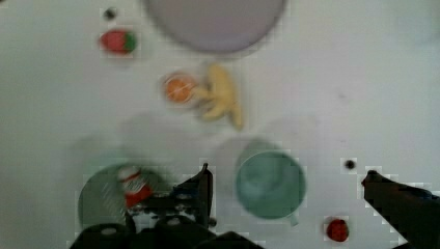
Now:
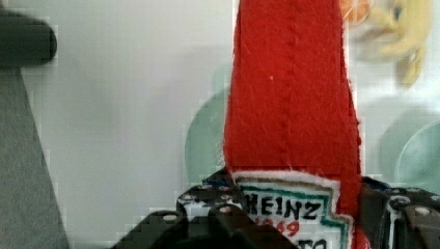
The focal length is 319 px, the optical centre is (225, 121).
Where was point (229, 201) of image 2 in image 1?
on the gripper
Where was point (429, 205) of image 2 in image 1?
on the gripper
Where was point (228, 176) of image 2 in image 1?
on the gripper
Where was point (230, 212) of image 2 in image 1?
on the gripper
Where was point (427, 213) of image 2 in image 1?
on the gripper
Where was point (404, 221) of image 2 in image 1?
on the gripper
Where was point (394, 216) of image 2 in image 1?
on the gripper
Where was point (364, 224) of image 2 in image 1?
on the gripper
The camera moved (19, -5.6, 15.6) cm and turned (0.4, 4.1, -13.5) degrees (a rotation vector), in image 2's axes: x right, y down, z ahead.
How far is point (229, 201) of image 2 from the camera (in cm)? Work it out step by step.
Same point in image 1: it moves with the camera, so can't triangulate
Depth by eye ≈ 11.7 cm
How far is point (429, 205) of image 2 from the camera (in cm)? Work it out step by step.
Same point in image 1: it moves with the camera, so can't triangulate
Depth by eye ≈ 11.1 cm
